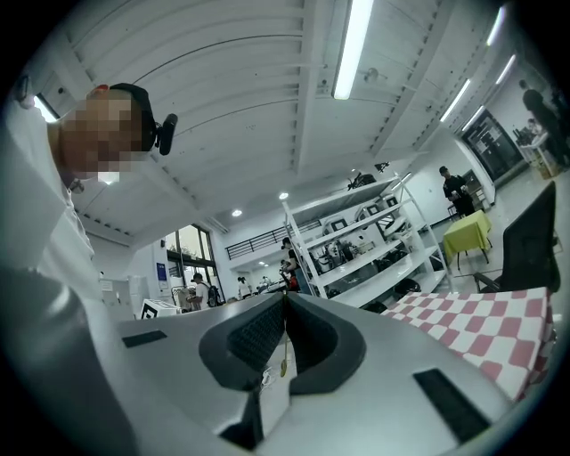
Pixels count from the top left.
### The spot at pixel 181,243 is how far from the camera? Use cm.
426.8 centimetres

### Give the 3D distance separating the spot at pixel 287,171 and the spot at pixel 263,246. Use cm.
433.6 centimetres

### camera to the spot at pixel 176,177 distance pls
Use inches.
60.8 inches

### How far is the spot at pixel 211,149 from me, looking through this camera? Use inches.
56.8 inches

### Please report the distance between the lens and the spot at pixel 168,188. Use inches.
55.7 inches

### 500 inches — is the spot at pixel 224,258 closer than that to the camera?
Yes

